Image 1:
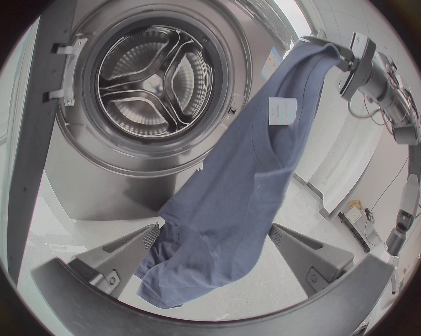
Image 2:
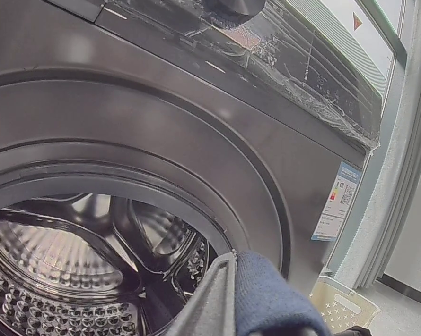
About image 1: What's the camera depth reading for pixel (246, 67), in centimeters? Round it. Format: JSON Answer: {"answer_cm": 23}
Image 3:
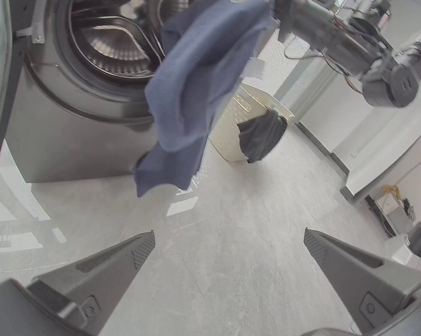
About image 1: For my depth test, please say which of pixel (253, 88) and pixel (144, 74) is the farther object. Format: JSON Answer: {"answer": "pixel (144, 74)"}
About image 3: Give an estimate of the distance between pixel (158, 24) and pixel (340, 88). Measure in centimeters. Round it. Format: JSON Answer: {"answer_cm": 232}
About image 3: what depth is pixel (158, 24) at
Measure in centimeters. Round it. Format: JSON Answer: {"answer_cm": 40}
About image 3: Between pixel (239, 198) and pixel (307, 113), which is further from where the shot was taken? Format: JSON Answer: {"answer": "pixel (307, 113)"}
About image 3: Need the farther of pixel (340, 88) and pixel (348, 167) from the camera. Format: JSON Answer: {"answer": "pixel (348, 167)"}
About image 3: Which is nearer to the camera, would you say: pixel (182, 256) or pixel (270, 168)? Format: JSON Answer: {"answer": "pixel (182, 256)"}
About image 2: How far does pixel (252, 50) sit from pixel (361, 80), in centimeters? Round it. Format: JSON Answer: {"answer_cm": 19}
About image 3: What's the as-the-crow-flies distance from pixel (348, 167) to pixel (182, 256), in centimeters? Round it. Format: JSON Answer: {"answer_cm": 269}
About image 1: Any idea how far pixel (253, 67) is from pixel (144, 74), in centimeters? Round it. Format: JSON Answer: {"answer_cm": 39}
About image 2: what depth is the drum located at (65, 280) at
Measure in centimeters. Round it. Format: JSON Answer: {"answer_cm": 47}
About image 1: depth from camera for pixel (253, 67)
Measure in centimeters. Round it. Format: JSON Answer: {"answer_cm": 23}
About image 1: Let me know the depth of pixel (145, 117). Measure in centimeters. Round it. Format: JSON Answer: {"answer_cm": 44}
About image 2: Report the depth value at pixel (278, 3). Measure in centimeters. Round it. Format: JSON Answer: {"answer_cm": 20}
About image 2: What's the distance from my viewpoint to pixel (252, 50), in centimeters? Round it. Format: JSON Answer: {"answer_cm": 19}
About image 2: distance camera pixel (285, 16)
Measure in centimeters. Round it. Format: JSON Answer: {"answer_cm": 21}
